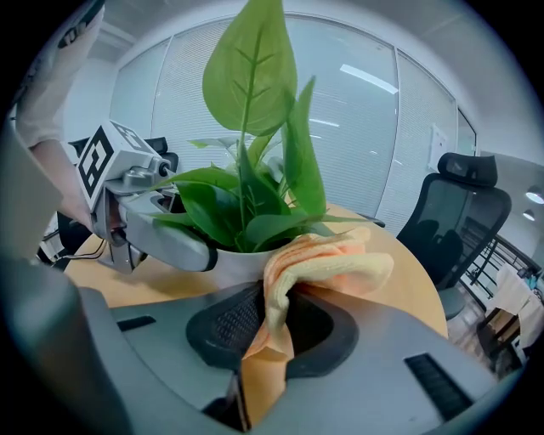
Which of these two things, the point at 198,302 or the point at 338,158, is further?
the point at 338,158

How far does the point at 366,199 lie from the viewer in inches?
37.90

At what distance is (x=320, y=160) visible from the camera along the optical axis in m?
0.880

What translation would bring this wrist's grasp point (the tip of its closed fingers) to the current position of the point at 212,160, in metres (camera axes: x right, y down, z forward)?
(-0.486, -0.513, 0.819)

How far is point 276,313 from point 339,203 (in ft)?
3.555

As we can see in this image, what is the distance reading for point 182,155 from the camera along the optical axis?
91.5 cm

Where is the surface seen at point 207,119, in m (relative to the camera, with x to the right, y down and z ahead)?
(-0.515, -0.771, 0.799)

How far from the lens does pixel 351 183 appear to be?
3.031 feet

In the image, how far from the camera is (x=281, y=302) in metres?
0.081

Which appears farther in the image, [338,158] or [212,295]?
[338,158]

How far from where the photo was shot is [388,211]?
98.2cm

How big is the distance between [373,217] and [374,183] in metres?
0.321

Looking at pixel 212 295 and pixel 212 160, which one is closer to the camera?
pixel 212 295

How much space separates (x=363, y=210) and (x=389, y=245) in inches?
31.97

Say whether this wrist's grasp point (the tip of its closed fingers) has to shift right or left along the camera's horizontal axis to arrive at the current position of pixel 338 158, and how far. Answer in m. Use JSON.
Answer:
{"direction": "right", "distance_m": 0.501}

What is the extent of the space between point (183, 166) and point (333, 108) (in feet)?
4.274

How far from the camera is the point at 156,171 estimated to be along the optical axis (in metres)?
0.122

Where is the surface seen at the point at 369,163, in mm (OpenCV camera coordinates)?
(770, -432, 846)

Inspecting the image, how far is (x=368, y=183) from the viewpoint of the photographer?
0.909 m

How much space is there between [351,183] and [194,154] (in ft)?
4.324

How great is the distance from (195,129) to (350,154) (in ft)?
4.076

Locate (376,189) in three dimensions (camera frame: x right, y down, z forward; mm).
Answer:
(886, -237, 922)

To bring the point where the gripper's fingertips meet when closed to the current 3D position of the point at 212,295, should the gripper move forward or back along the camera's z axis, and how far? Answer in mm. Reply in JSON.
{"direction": "back", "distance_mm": 35}

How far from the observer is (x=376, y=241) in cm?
34.7

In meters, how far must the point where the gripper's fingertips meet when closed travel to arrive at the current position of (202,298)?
0.055
